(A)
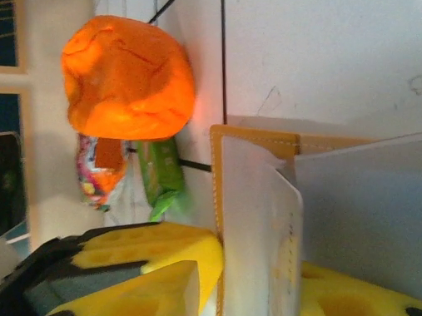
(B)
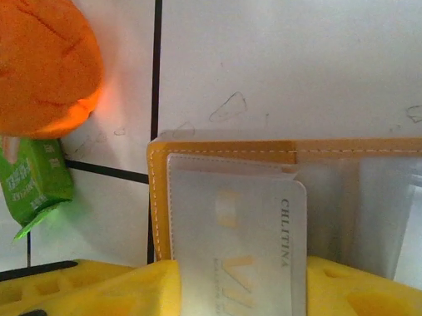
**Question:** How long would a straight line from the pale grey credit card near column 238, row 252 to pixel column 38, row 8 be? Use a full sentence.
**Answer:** Taking depth into account, the pale grey credit card near column 238, row 252 and pixel column 38, row 8 are 9.9 cm apart.

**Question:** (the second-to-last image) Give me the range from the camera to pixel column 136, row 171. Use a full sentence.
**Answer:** The camera is separated from pixel column 136, row 171 by 31.6 cm.

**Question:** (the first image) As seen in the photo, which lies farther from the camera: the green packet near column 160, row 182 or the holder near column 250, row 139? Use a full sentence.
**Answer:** Comparing the green packet near column 160, row 182 with the holder near column 250, row 139, the object at greater depth is the green packet.

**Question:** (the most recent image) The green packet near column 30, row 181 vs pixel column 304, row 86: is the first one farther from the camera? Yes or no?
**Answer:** yes

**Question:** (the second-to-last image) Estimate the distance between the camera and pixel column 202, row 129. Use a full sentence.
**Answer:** The image puts pixel column 202, row 129 at a depth of 17.4 cm.

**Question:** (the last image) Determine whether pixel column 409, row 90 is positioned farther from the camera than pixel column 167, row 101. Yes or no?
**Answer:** no

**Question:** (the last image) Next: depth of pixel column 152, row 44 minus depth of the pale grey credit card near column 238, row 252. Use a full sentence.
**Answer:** Along the optical axis, pixel column 152, row 44 lies beyond the pale grey credit card near column 238, row 252 by 3.4 cm.

